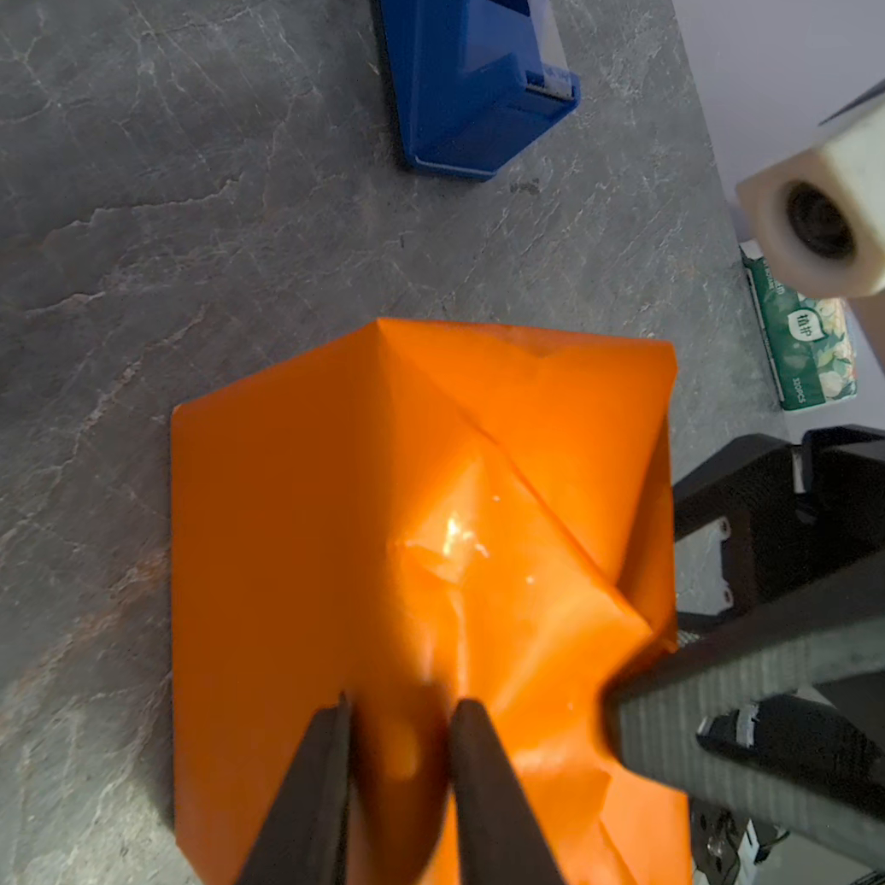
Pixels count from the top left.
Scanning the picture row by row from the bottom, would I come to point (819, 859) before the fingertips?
yes
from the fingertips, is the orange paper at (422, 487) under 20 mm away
no
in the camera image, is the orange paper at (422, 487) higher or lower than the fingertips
higher
